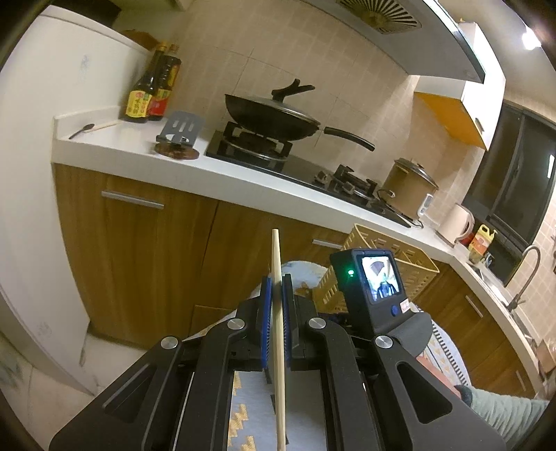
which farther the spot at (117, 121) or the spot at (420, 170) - the spot at (420, 170)
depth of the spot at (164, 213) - 37.6 cm
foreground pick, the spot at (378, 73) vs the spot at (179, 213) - the spot at (179, 213)
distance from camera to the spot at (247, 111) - 49.7 cm
